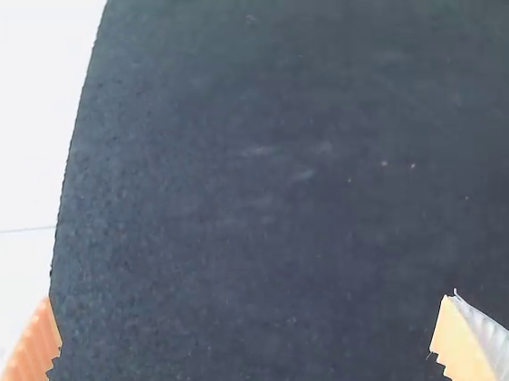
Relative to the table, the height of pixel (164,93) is zero centimetres.
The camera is thirty-six centimetres above the table.
